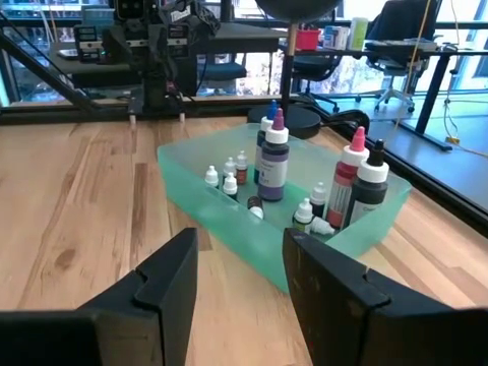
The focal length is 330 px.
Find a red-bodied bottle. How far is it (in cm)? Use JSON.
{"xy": [355, 154], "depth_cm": 35.2}
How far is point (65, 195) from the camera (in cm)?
44.6
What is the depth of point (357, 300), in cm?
6.2
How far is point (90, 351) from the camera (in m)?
0.037
